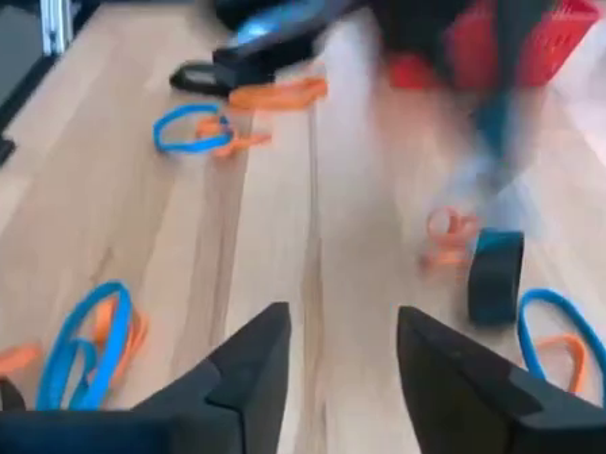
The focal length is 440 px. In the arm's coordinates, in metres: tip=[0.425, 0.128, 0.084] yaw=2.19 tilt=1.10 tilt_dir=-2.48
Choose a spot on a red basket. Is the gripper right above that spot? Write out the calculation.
Red basket: pixel (566, 24)
Going straight down, the gripper lands at: (349, 444)
Offset right in the picture ≈ 0.171 m
Offset up in the picture ≈ 0.265 m
Picture right, in the arm's axes = (cos(yaw), sin(yaw)) = (cos(2.19), sin(2.19)) = (-0.580, 0.814)
Picture up, in the arm's axes = (-sin(yaw), cos(yaw)) = (-0.814, -0.580)
Move = offset right × picture right + offset up × picture up = 0.171 × (-0.580, 0.814) + 0.265 × (-0.814, -0.580) = (-0.315, -0.015) m
Target = tip + move = (0.425, 0.128) + (-0.315, -0.015) = (0.110, 0.113) m
Distance to move = √((-0.315)² + (-0.015)²) = 0.315 m
Lined up (within 0.02 m)? 0.315 ≥ 0.02, so no
